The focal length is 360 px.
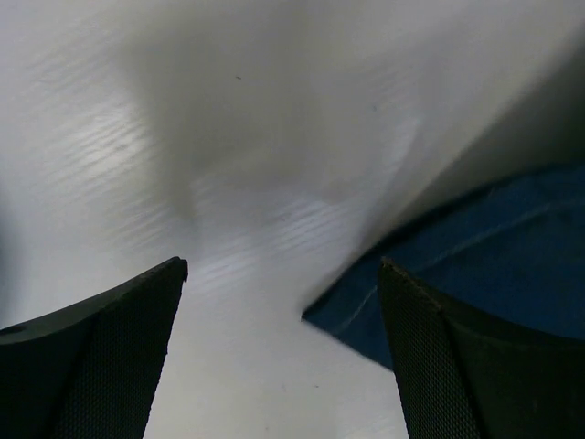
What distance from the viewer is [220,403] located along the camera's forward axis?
0.226 meters

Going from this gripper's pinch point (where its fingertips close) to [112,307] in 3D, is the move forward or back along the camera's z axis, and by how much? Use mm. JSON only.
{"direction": "back", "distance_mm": 56}

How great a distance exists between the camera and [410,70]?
146mm

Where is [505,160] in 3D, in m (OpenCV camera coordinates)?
(0.102, -0.030, 0.171)

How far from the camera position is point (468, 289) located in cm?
20.1

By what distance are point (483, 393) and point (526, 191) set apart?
0.146 meters

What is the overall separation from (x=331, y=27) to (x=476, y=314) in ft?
0.363

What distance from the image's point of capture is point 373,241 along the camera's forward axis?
0.183 metres

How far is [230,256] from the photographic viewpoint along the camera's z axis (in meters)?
0.175

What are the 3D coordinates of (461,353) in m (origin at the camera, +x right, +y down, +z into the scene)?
(0.036, 0.027, 0.075)

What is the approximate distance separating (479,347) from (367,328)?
0.149m

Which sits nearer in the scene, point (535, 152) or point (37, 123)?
point (37, 123)

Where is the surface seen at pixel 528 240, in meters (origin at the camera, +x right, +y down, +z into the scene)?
(0.127, 0.009, 0.191)

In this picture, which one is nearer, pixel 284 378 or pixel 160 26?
pixel 160 26

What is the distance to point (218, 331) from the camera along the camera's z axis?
7.77 inches

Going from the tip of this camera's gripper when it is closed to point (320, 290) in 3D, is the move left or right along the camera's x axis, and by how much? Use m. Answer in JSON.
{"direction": "right", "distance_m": 0.021}

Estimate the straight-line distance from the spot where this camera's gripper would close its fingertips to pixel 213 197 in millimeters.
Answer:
42

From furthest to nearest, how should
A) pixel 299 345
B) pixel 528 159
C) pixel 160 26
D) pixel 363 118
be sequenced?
pixel 299 345 → pixel 528 159 → pixel 363 118 → pixel 160 26

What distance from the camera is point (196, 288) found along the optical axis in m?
0.182

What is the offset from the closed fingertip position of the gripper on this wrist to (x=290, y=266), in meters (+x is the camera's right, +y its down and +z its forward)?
(0.005, 0.006, 0.034)

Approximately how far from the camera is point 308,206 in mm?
169

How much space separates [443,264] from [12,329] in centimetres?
18.2

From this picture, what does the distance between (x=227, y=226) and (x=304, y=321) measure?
0.075m

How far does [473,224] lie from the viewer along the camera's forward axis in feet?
0.598

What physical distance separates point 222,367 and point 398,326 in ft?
0.425

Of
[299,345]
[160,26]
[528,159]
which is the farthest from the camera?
[299,345]

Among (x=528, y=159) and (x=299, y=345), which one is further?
(x=299, y=345)
